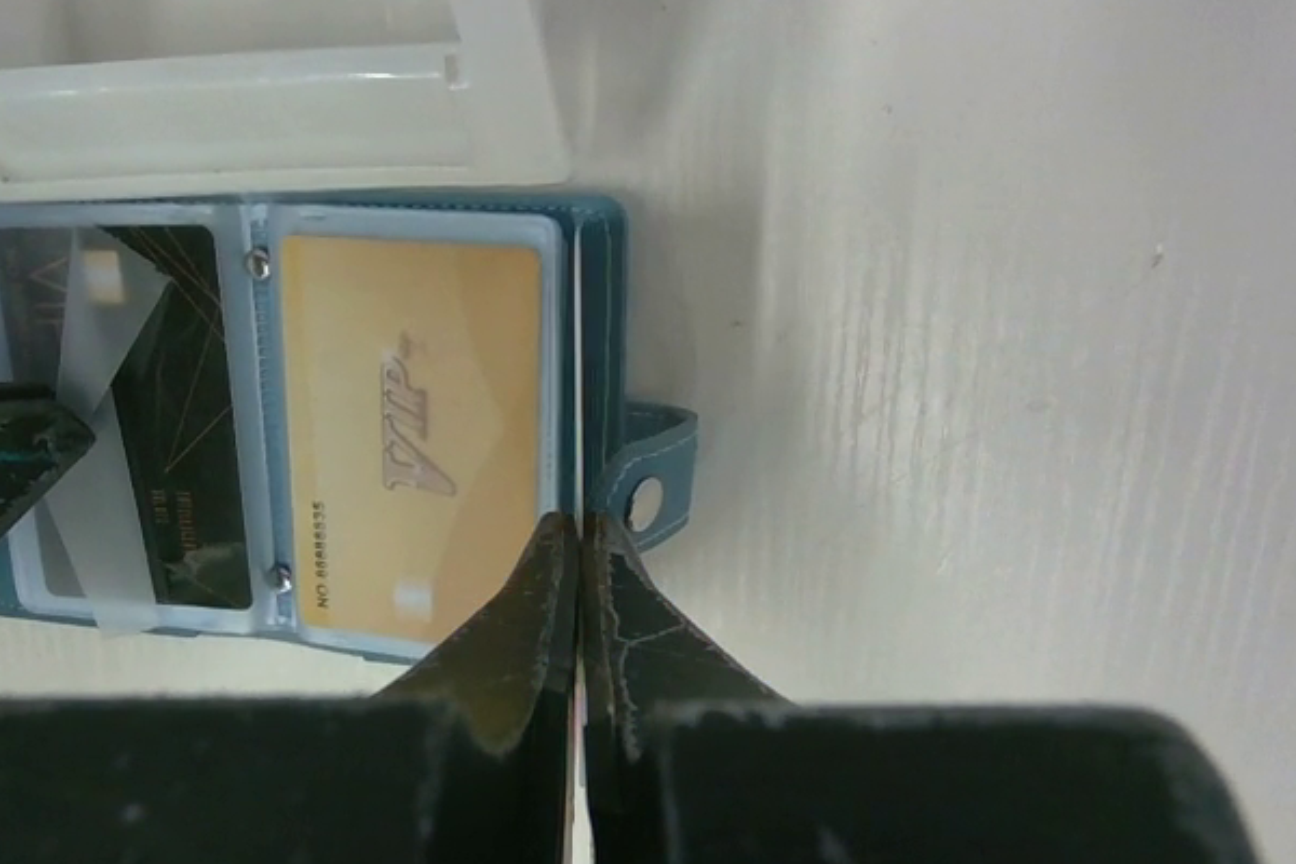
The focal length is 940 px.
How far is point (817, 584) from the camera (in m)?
0.20
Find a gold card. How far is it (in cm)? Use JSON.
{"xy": [413, 314], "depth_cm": 18.5}
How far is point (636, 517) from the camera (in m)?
0.18
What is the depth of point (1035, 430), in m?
0.18
